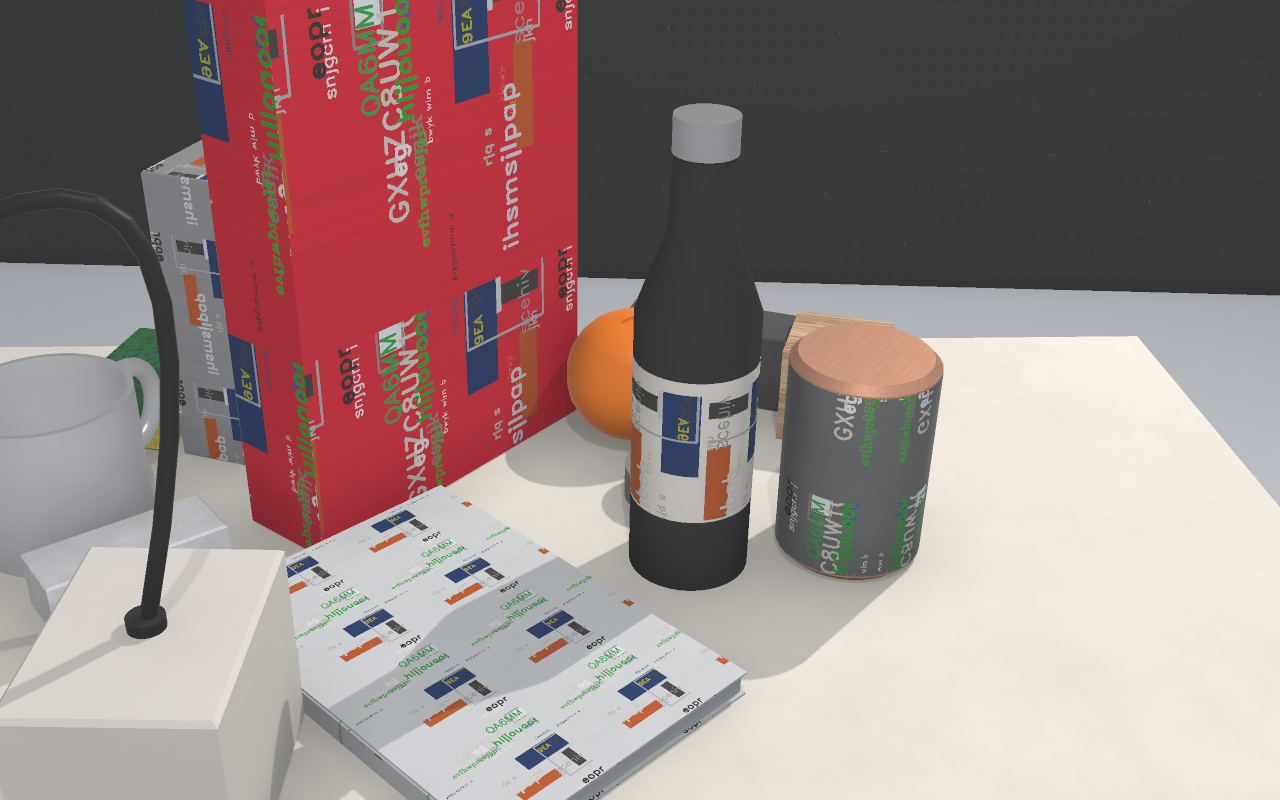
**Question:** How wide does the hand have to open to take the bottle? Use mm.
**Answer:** 58

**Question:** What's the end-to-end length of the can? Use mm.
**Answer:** 126

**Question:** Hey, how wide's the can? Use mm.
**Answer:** 71

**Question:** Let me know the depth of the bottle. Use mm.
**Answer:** 635

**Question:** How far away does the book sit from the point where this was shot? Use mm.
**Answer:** 625

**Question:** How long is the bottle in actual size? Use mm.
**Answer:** 235

